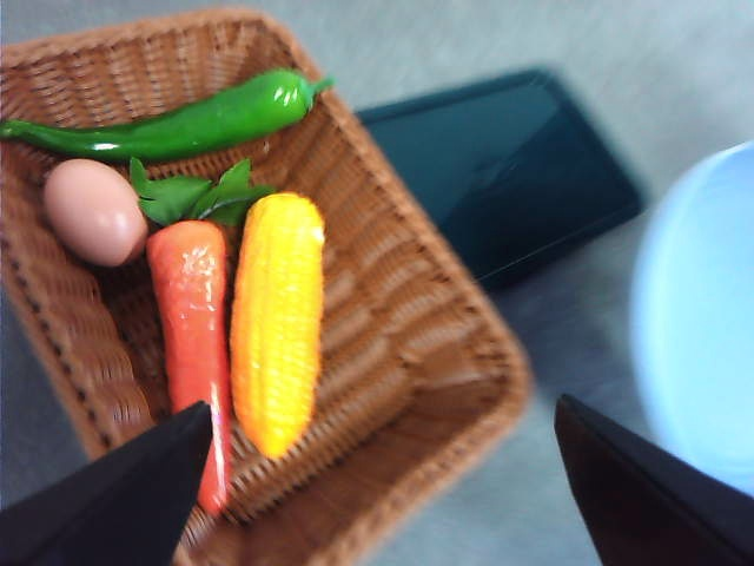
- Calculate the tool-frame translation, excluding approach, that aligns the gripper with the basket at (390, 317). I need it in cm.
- 0.2 cm to the right; 6.2 cm down.
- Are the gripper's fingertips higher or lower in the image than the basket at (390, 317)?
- Lower.
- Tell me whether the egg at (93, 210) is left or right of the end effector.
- Left.
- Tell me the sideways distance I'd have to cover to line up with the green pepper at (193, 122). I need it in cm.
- 11.1 cm to the left.
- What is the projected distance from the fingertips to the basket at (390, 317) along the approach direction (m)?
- Approximately 0.192 m.
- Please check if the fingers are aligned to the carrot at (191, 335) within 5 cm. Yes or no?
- No.
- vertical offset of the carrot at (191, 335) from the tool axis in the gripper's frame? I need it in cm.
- 4.4 cm down.
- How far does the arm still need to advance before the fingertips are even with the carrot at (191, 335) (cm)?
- Approximately 13.1 cm.
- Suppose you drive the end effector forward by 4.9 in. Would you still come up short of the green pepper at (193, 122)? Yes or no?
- Yes.
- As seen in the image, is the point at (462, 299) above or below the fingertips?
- Above.
